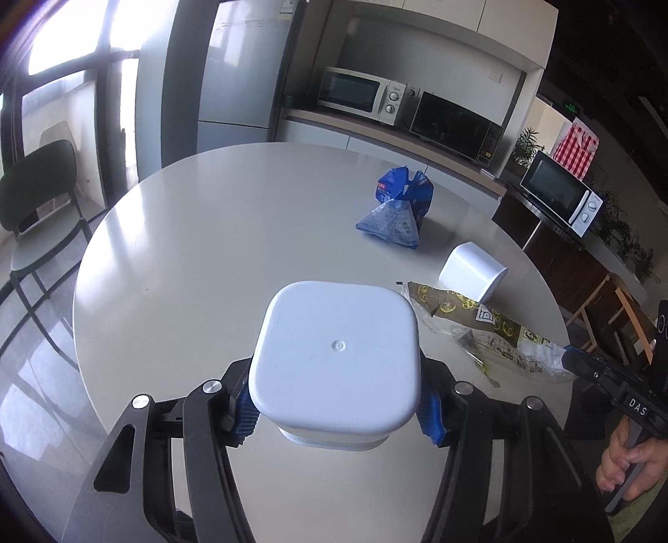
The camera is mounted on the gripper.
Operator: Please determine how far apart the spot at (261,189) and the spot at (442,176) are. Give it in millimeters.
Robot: 955 millimeters
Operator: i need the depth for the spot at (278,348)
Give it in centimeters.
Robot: 7.8 centimeters
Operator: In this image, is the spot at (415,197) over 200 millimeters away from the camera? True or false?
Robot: true
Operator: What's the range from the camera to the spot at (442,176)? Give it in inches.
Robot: 41.0 inches
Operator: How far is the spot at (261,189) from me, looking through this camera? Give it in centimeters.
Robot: 36.9 centimeters
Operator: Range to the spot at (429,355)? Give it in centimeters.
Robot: 21.1 centimeters
